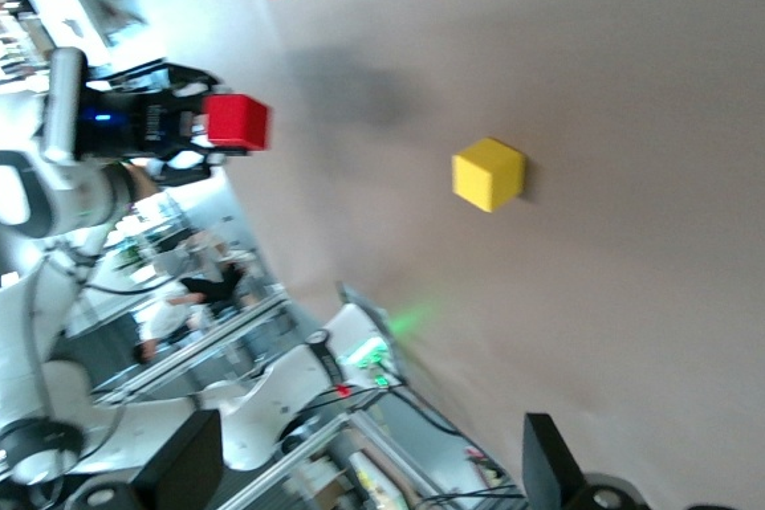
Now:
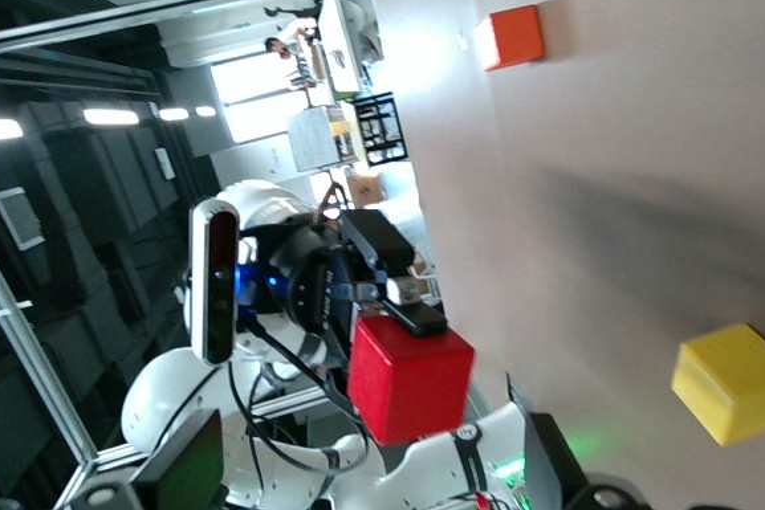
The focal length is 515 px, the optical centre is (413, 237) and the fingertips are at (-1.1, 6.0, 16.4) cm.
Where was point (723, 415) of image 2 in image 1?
[485, 186]
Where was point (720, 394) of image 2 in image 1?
[481, 173]
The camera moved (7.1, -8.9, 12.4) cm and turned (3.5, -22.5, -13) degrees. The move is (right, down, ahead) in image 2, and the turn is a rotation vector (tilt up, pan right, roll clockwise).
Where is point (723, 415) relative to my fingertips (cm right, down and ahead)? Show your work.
Same point in image 1: (485, 186)
Lens distortion: small
Without the rotation = (485, 186) rotated by (-3.5, 22.5, 13) degrees = (721, 258)
Shift in y = 258 - 415 = -157 px
Pixels from centre = 258 - 237 = 21 px
Depth = (focal length * move down - pixels from centre * move ahead) / shift = (515 * (-8.9) - 21 * 12.4) / (-157) = (-4583.5 - 260.4) / (-157) = -4843.9 / (-157) = 30.9 cm
Right of the camera: about 18.9 cm
Down from the camera: about 10.8 cm
Offset = (right, down, depth) - fingertips = (18.9, 10.8, 30.9) - (-1.1, 6.0, 16.4) = (20.0, 4.8, 14.5) cm
Would closing now pinch that exact spot? no
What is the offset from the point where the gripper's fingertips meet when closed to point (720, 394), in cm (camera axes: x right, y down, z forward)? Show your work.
Same point in image 1: (481, 173)
Lens distortion: small
Without the rotation = (481, 173) rotated by (-3.5, 22.5, 13) degrees = (719, 242)
Shift in y = 242 - 394 = -152 px
Pixels from centre = 242 - 237 = 5 px
Depth = (focal length * move down - pixels from centre * move ahead) / shift = (515 * (-8.9) - 5 * 12.4) / (-152) = (-4583.5 - 62) / (-152) = -4645.5 / (-152) = 30.6 cm
Right of the camera: about 18.5 cm
Down from the camera: about 9.4 cm
Offset = (right, down, depth) - fingertips = (18.5, 9.4, 30.6) - (-1.1, 6.0, 16.4) = (19.6, 3.4, 14.2) cm
Would closing now pinch that exact spot? no
